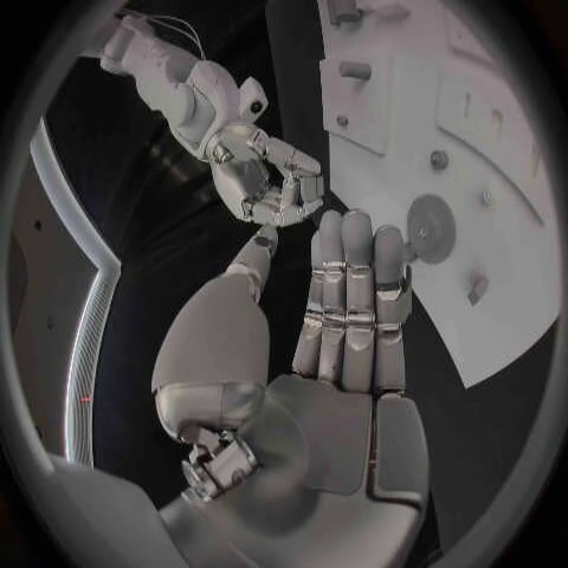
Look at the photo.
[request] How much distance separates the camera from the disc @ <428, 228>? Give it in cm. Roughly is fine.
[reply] 13 cm.
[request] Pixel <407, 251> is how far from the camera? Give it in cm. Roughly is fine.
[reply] 18 cm.
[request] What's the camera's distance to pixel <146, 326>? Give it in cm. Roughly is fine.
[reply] 86 cm.
